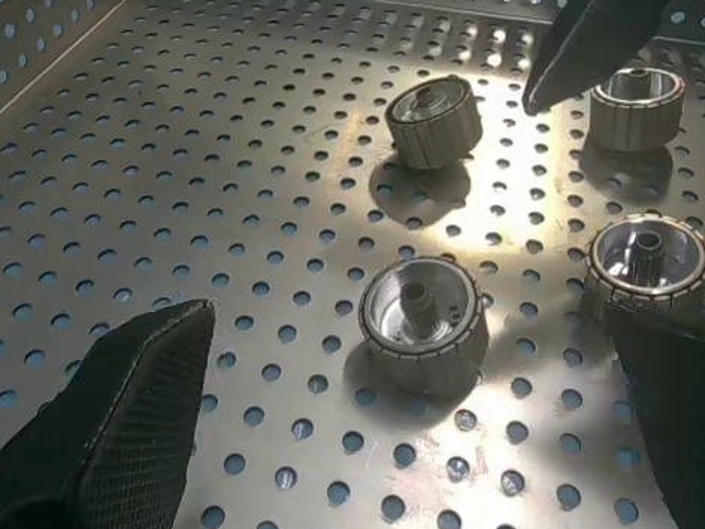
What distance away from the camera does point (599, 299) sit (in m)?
0.184

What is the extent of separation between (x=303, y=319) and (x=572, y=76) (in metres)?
0.109

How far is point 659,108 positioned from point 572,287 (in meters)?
0.085

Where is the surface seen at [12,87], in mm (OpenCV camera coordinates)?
(-164, -86, 277)

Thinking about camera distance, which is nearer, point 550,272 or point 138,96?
point 550,272

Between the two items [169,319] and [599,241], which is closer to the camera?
[169,319]

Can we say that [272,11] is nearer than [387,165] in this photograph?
No

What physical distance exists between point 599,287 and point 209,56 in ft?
0.746

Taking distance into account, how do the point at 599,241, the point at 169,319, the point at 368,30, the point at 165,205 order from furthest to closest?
1. the point at 368,30
2. the point at 165,205
3. the point at 599,241
4. the point at 169,319

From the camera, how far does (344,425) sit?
170mm

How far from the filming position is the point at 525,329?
0.192 meters

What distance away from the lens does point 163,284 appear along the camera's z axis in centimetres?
20.6

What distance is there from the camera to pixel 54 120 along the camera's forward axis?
27.0 centimetres

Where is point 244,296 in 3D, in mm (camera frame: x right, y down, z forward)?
(-37, 11, 202)

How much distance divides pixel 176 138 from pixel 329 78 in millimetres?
83

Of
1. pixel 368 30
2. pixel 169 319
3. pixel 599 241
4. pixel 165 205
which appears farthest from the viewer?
pixel 368 30

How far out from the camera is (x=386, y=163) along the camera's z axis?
9.78 inches

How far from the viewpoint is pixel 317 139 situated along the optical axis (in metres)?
0.259

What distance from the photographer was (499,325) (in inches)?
7.61

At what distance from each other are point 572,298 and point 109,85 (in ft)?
0.780

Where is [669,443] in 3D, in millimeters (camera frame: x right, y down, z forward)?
(44, 25, 81)

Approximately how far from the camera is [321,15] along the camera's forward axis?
33.1 cm
